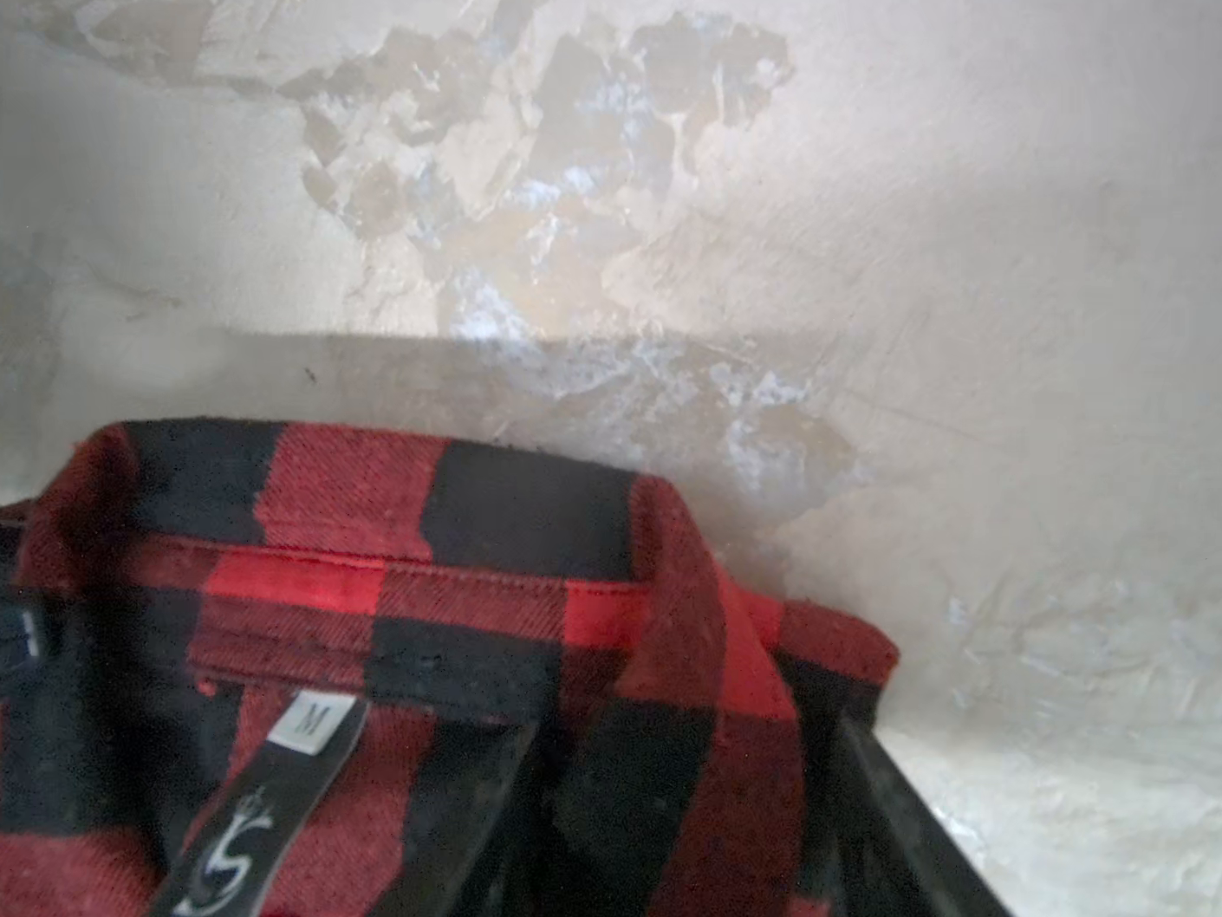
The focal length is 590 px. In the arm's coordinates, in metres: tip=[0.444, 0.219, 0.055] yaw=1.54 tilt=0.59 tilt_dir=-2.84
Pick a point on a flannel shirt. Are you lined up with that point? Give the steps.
Flannel shirt: pixel (480, 586)
Spot straight below the gripper: (680, 767)
Error right in the picture ≈ -0.036 m
Error up in the picture ≈ 0.026 m
Picture right, in the arm's axes = (cos(yaw), sin(yaw)) = (cos(1.54), sin(1.54)) = (0.031, 1.000)
Picture up, in the arm's axes = (-sin(yaw), cos(yaw)) = (-1.000, 0.031)
Move = error right × picture right + error up × picture up = -0.036 × (0.031, 1.000) + 0.026 × (-1.000, 0.031) = (-0.027, -0.035) m
New position = tip + move = (0.444, 0.219) + (-0.027, -0.035) = (0.417, 0.184) m
Distance to move = √((-0.027)² + (-0.035)²) = 0.044 m
Lined up (within 0.02 m)? 0.044 ≥ 0.02, so no
